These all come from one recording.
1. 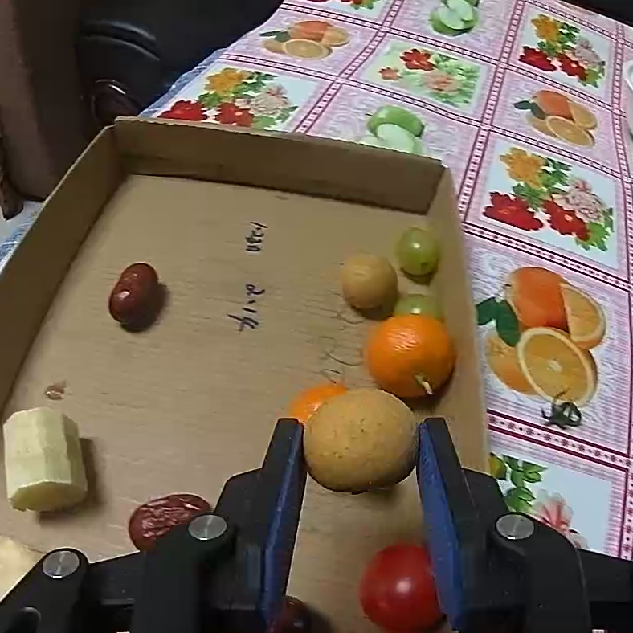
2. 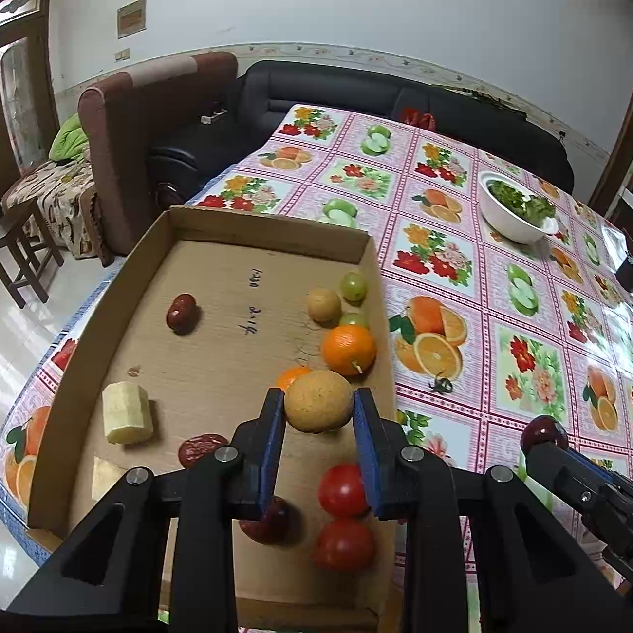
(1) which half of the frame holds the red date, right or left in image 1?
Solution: Left
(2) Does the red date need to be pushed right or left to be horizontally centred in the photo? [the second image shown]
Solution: Right
